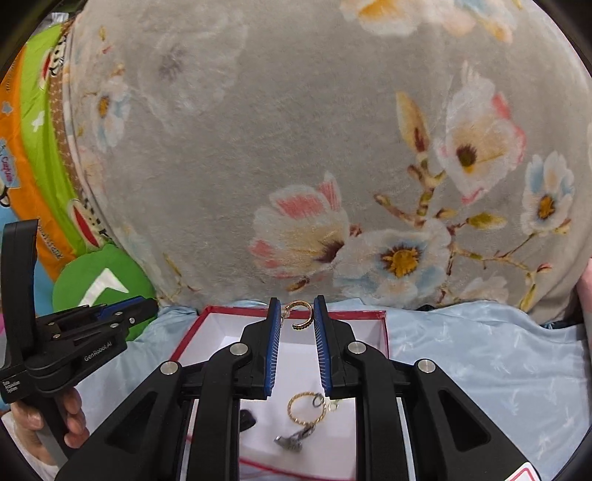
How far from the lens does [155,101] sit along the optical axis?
10.34 inches

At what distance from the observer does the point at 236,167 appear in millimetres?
311

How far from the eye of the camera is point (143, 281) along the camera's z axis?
54.3 centimetres

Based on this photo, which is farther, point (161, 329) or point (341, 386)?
point (161, 329)

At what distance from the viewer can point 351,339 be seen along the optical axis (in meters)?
0.086

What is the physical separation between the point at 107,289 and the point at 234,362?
632 millimetres

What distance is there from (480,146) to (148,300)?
432 millimetres

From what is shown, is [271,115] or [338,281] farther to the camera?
[338,281]

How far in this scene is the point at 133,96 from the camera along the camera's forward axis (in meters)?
0.259

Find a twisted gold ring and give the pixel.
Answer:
[307, 407]

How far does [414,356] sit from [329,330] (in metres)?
0.325

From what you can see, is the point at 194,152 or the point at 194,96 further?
the point at 194,152

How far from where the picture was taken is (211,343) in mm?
403

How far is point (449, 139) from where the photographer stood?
0.226 metres

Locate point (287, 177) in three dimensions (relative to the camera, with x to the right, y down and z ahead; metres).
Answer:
(-0.014, -0.098, 0.306)

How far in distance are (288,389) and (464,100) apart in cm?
49.2

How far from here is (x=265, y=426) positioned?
0.263 meters

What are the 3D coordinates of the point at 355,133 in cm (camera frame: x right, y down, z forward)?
(7.2, -14.4, 25.5)
